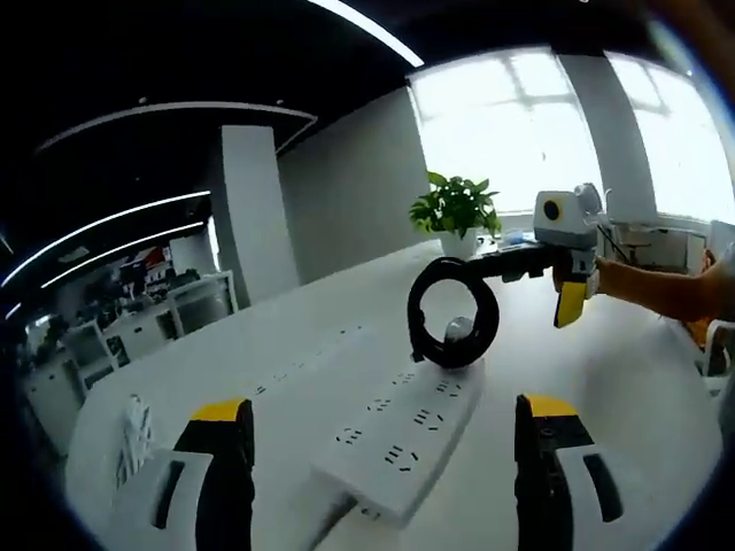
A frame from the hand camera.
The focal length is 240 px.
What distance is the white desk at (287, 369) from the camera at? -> 362 millimeters.
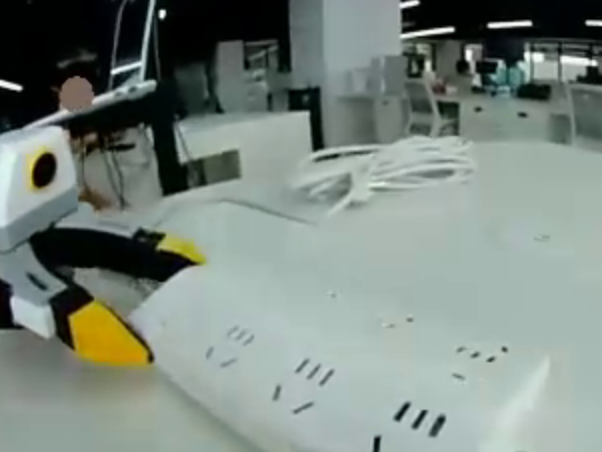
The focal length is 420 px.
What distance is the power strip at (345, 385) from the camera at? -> 138 millimeters.
